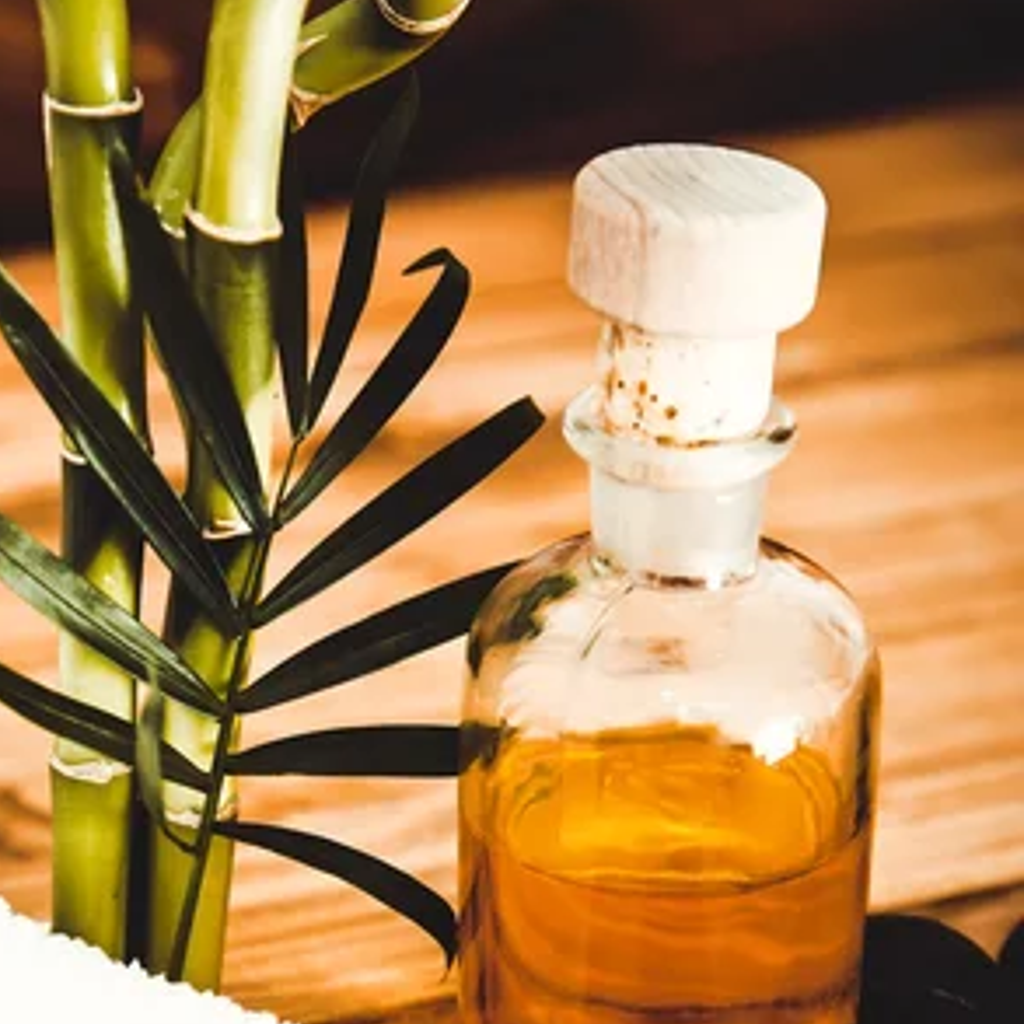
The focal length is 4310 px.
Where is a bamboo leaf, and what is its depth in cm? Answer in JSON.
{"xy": [96, 428], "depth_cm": 59.1}
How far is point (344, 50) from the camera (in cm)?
60.0
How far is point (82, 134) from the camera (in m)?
0.582
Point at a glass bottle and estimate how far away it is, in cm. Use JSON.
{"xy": [669, 735], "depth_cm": 60.9}
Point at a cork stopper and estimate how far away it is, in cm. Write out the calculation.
Position in the image: (693, 281)
Opposite edges: (683, 442), (704, 148)
Size in the image = sqrt((704 - 683)^2 + (442 - 148)^2) = 295 px
Real size: about 3.8 cm
Depth = focal length * real size / size in the image = 4310 * 3.8 / 295 = 55.5 cm
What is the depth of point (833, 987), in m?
0.605
